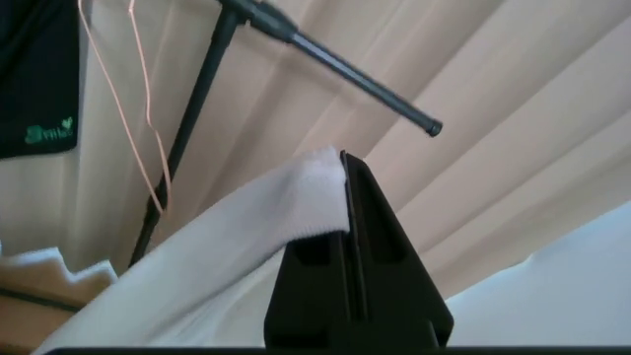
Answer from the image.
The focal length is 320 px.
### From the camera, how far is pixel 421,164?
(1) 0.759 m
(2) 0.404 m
1

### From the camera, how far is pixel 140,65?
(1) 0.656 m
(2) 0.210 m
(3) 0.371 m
1

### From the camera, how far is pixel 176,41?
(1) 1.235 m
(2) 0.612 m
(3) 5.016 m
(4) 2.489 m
2

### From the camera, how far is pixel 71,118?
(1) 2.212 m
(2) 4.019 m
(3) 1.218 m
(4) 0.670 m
4

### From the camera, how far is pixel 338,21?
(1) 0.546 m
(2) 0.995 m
1

